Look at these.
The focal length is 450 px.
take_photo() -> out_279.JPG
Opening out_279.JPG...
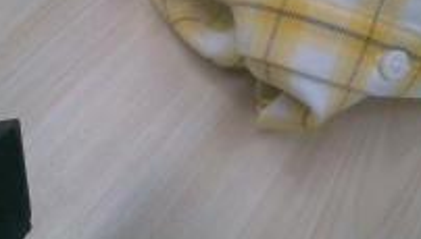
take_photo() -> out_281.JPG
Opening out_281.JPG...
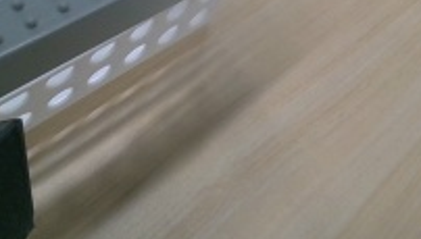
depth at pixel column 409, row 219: 165 millimetres
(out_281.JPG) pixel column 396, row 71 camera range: 193 millimetres
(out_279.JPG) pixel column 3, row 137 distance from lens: 79 millimetres
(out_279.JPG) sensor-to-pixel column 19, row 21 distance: 175 millimetres
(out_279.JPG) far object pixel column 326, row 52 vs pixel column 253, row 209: pixel column 253, row 209
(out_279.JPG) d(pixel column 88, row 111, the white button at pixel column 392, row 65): 107 millimetres
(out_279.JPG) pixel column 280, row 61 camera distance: 143 millimetres
